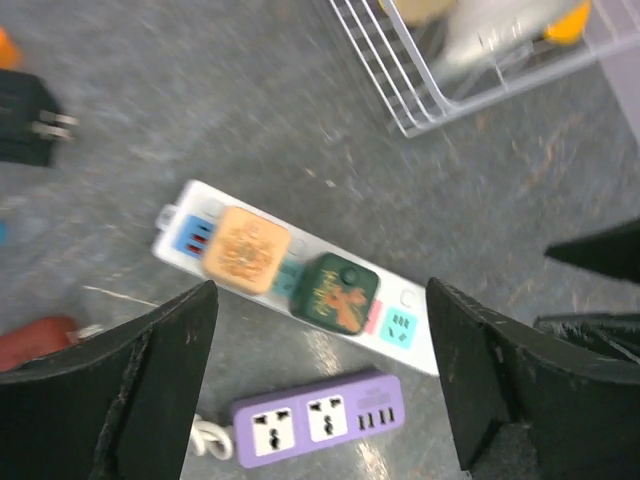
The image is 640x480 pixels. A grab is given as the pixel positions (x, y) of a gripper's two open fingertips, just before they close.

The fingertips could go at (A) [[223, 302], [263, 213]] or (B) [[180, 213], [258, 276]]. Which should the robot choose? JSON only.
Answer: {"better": "A", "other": "finger_hits_object"}

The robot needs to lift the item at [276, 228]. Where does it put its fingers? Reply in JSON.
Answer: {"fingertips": [[198, 235], [285, 275]]}

